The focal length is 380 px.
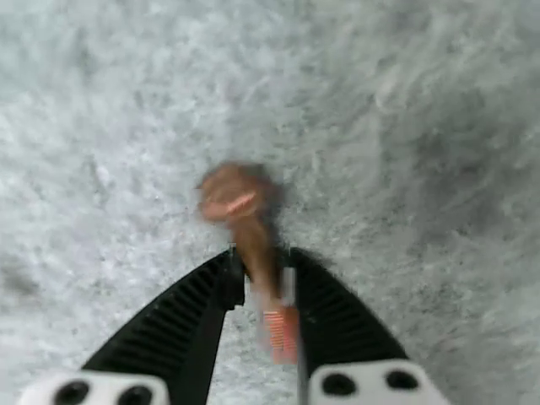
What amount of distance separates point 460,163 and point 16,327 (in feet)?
0.50

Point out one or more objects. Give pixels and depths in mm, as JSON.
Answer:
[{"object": "copper bolt", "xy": [245, 212], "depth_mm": 106}]

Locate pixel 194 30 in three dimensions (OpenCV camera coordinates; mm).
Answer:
(-16, -41, 94)

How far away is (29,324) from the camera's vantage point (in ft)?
0.44

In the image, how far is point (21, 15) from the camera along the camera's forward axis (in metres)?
0.09

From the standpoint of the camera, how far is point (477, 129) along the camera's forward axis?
0.335ft

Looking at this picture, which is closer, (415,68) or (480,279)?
(415,68)

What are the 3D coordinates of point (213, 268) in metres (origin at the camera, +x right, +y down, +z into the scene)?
(-0.013, 0.021, 0.113)

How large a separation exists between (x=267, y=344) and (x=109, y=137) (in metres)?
0.09

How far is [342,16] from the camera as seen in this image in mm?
92

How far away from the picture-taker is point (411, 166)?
0.350 ft

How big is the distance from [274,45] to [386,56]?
28mm

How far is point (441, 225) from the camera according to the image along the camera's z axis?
0.11 m

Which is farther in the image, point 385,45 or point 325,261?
point 325,261

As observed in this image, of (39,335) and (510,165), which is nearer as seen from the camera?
(510,165)

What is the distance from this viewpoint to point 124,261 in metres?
0.12

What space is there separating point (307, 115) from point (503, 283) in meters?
0.09

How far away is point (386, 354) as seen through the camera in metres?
0.08
